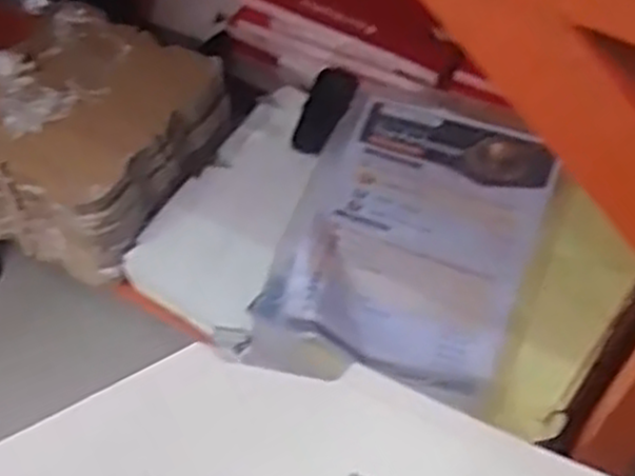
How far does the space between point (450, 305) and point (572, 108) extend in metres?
0.419

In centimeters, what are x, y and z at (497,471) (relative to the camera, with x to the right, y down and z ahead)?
(8.7, 11.2, 40.0)

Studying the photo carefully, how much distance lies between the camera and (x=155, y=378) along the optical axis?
0.420 metres

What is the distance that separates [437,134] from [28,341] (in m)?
0.734

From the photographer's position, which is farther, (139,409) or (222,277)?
(222,277)

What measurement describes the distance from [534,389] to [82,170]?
579 millimetres

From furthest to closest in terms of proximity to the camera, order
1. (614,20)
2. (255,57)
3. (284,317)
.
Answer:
(255,57)
(284,317)
(614,20)

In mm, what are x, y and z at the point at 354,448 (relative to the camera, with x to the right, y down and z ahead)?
(18, 104, 409)

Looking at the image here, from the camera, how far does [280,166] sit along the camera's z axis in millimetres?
974

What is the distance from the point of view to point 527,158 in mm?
832

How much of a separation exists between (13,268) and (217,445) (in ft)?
2.883

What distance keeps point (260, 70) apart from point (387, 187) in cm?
33.1

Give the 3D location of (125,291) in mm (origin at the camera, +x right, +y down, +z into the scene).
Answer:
(-222, 62, 952)

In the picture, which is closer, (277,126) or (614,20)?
(614,20)

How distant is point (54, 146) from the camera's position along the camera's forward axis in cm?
95.9

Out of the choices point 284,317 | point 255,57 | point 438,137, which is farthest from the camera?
point 255,57

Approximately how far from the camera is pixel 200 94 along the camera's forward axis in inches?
37.59

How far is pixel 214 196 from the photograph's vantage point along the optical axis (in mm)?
960

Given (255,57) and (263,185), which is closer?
(263,185)

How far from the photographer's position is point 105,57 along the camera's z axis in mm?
980

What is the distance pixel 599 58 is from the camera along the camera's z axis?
33.5 centimetres

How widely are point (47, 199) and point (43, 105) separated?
0.363 feet

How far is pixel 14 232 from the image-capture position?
98.9 centimetres
